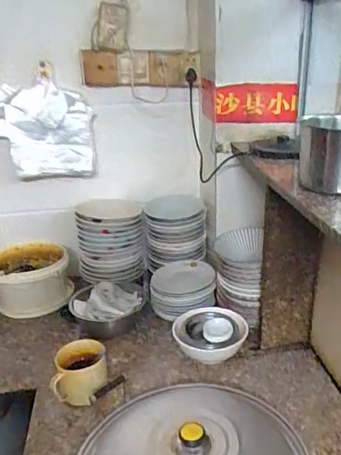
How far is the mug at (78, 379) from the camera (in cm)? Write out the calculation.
Edges: (78, 339), (78, 406)
Physical span ≈ 13.8 cm
Apparent span = 406 - 339 = 67 px
Focal length ≈ 450 px
Distance from the camera = focal length * physical span / apparent span = 450 * 13.8 / 67 = 92.7 cm
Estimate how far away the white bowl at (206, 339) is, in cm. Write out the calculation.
Edges: (171, 331), (249, 331)
Physical span ≈ 18.3 cm
Apparent span = 249 - 171 = 78 px
Distance from the camera = focal length * physical span / apparent span = 450 * 18.3 / 78 = 105.6 cm
